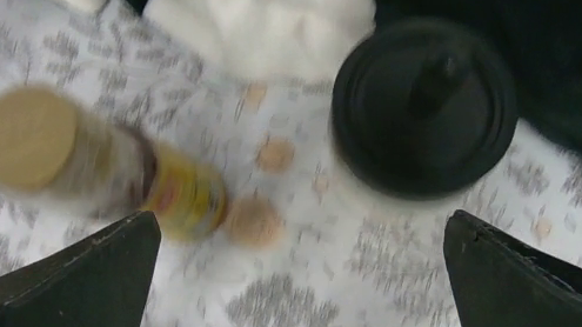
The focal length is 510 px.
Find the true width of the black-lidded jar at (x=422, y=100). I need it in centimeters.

6.0

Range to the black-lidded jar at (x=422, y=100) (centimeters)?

15.3

